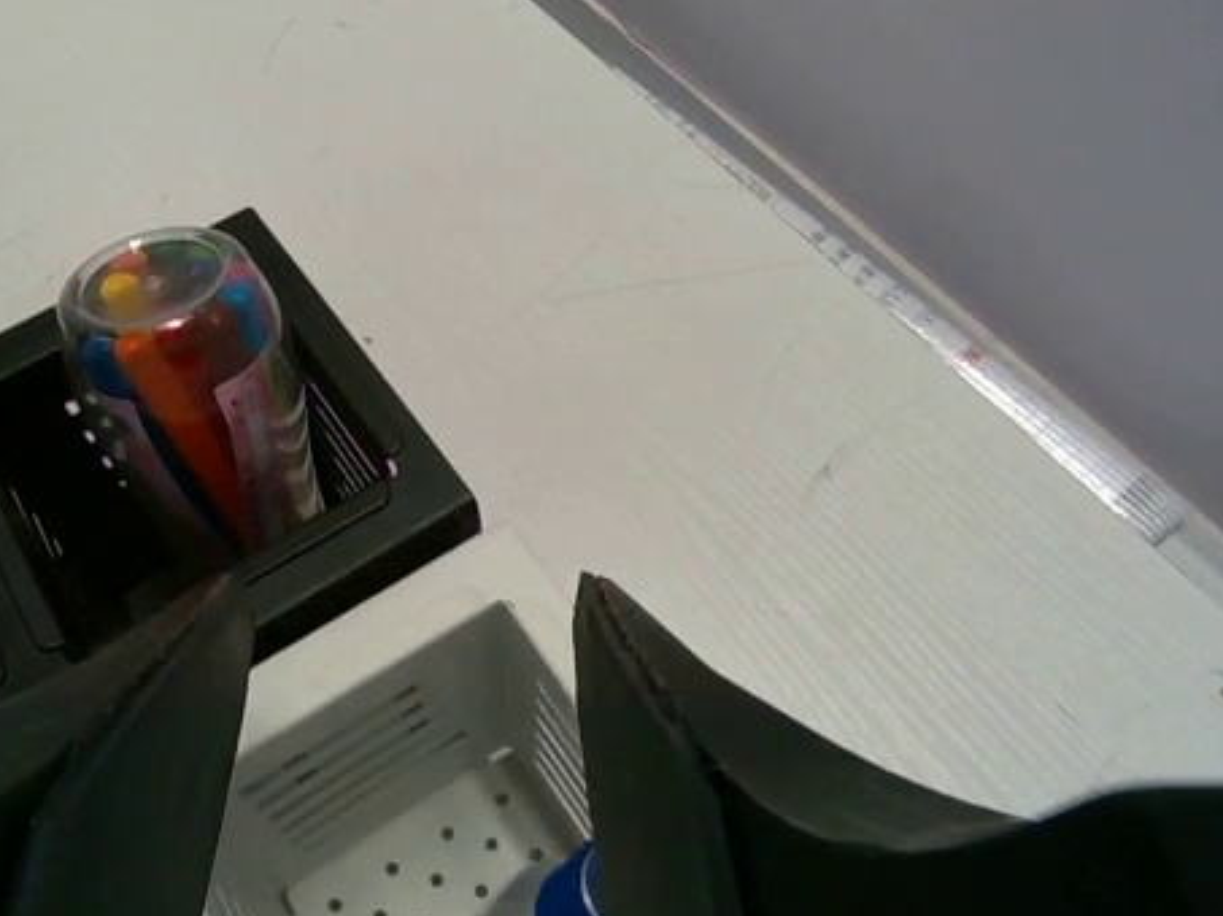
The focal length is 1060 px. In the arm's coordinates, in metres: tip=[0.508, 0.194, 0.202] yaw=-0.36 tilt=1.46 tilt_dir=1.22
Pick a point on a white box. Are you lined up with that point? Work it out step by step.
White box: pixel (409, 752)
Going straight down, the gripper lands at: (470, 871)
Offset right in the image: about -0.011 m
Offset up in the image: about 0.015 m
Image right, in the arm's axes = (cos(yaw), sin(yaw)) = (cos(-0.36), sin(-0.36)) = (0.936, -0.352)
Image up, in the arm's axes = (-sin(yaw), cos(yaw)) = (0.352, 0.936)
Move = offset right * image right + offset up * image up = -0.011 * (0.936, -0.352) + 0.015 * (0.352, 0.936) = (-0.005, 0.018) m
Goal = tip + move = (0.508, 0.194) + (-0.005, 0.018) = (0.503, 0.212) m
Length of the move = sqrt((-0.005)^2 + 0.018^2) = 0.019 m
Lined up (within 0.02 m)? 0.019 < 0.02, so yes
